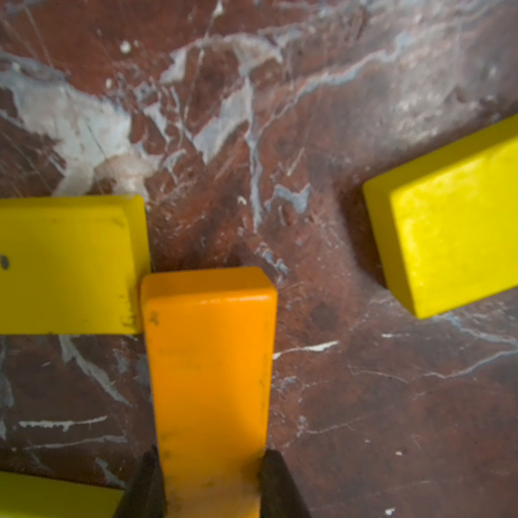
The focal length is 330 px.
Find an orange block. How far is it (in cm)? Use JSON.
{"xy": [207, 311], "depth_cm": 6.8}
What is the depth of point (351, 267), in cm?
8.7
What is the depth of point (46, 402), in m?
0.109
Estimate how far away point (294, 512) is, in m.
0.064
